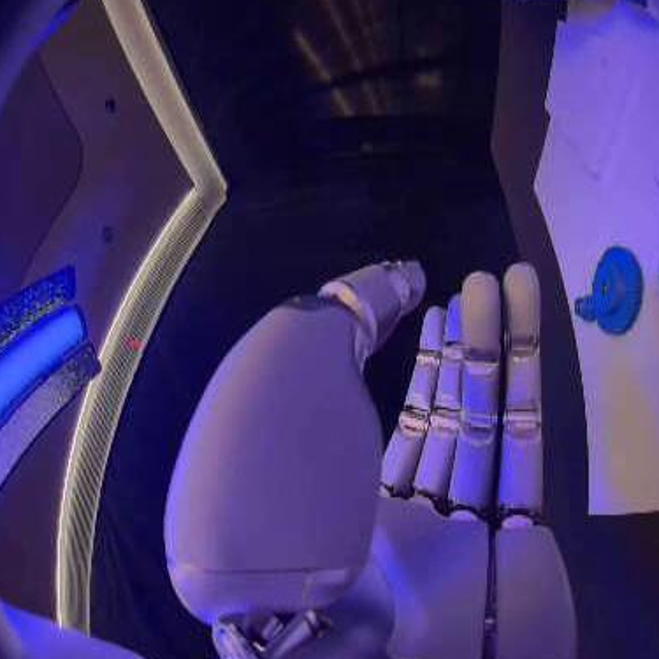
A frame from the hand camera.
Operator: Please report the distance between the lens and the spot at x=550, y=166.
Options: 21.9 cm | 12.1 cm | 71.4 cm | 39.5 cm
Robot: 21.9 cm
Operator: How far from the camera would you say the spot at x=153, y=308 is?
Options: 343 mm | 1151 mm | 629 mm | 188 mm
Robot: 1151 mm
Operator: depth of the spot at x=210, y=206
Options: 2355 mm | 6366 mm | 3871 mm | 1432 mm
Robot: 1432 mm
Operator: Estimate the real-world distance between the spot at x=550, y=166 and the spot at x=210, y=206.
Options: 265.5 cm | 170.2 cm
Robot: 170.2 cm
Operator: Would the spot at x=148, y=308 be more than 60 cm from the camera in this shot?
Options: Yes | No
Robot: Yes
